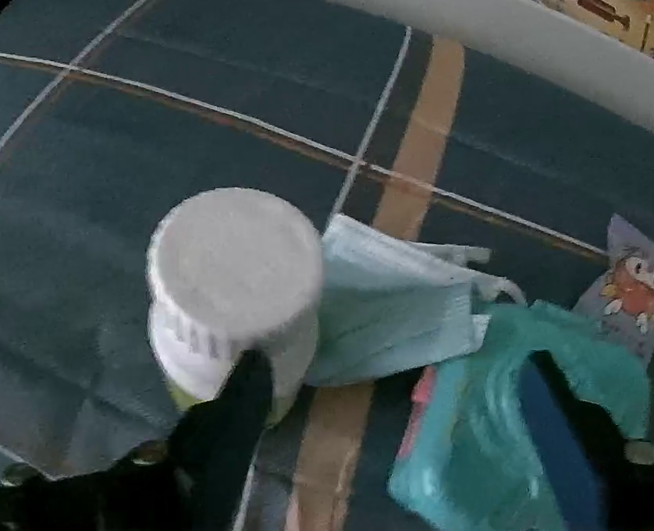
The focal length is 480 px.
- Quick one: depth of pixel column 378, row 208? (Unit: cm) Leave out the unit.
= 25.5
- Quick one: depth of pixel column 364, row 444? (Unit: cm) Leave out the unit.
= 20.6
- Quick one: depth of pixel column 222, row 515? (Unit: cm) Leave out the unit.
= 7.2
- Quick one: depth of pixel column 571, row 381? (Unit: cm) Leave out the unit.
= 13.8
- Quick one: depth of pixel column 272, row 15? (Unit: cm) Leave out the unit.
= 31.5
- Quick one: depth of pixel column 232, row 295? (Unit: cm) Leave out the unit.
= 12.0
